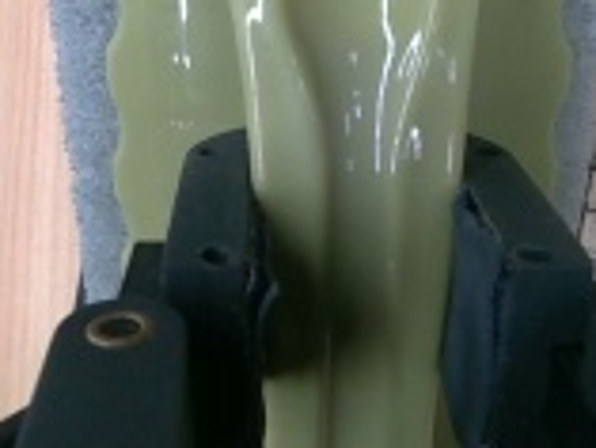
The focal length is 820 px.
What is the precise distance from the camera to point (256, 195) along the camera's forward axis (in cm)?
9.1

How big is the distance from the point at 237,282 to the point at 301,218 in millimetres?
16

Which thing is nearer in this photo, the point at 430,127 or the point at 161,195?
the point at 430,127

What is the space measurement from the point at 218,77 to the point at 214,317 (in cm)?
3.9

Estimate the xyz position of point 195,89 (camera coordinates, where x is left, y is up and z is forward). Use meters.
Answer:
(0.014, 0.018, 0.108)

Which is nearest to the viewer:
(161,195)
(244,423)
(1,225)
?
(244,423)

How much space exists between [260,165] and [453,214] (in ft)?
0.071

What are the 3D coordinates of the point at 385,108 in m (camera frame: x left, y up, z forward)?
(-0.009, 0.012, 0.087)

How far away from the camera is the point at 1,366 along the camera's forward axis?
1.245ft

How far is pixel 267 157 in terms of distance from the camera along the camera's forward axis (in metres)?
0.089

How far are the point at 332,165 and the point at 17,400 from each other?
13.01 inches

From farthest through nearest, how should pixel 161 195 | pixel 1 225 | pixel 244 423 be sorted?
pixel 1 225, pixel 161 195, pixel 244 423

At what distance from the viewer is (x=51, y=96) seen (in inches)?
13.36

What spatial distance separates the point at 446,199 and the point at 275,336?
0.024 meters

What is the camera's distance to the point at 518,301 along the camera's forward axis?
0.079 meters

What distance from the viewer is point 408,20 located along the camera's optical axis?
3.35 inches

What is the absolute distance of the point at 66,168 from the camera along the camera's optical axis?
0.341 meters

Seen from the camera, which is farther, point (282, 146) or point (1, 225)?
point (1, 225)

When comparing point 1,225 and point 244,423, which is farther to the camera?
point 1,225

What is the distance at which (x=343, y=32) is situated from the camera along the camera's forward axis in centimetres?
8.6

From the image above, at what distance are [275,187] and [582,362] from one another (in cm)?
3.5

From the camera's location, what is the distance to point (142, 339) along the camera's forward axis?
0.232 ft

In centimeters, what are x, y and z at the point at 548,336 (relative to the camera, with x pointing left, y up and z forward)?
(-2.4, -1.0, 8.0)
